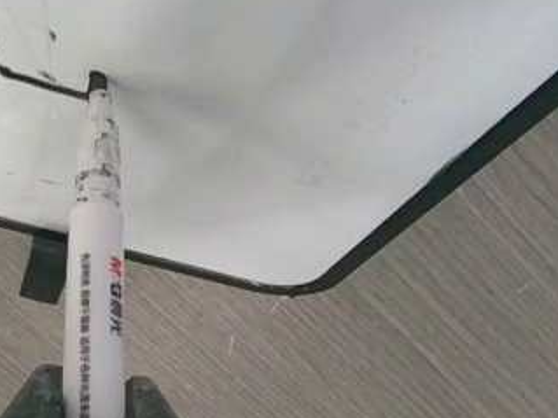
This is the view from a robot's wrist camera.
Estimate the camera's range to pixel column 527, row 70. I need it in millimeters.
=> 145 mm.
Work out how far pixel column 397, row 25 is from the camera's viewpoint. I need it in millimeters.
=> 138 mm, roughly.
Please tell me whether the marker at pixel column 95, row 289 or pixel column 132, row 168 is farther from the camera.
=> Looks like pixel column 132, row 168.
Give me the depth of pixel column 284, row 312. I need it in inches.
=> 10.7 in or so.
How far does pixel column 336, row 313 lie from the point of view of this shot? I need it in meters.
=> Close to 0.277 m.
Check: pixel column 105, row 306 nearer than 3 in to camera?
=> No.
